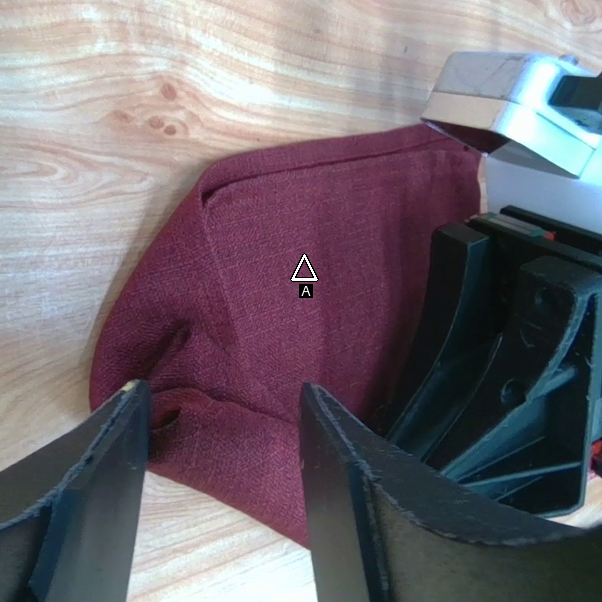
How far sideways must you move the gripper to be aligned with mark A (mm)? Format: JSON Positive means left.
{"left_mm": -29}
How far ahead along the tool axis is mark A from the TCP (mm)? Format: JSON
{"answer_mm": 76}
